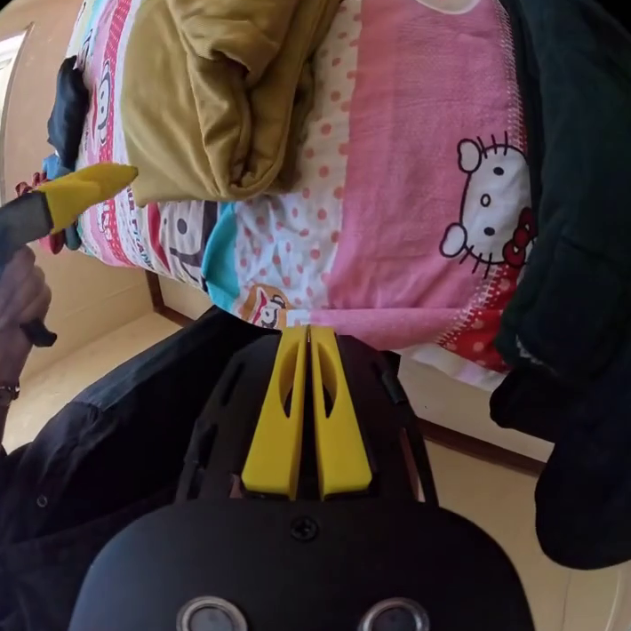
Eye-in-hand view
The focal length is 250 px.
Q1. what is distance of pixel (419,158) to the camera
Report lengths in centimeters. Round it.
A1. Somewhere near 12 cm.

Q2. depth of pixel (123,351)
Report lengths in centimeters. Round it.
A2. It's roughly 107 cm from the lens.

Q3. Please tell me the depth of pixel (316,298) as seen from the camera. Report lengths in centimeters. Round it.
A3. It's roughly 18 cm from the lens.

Q4. Could you check which is nearer to the camera, pixel (339,448) or pixel (459,171)?
A4. Pixel (339,448) is nearer.

Q5. Give me the range from the camera to pixel (106,295). Report lengths in centimeters. Round it.
A5. I'd estimate 108 cm.

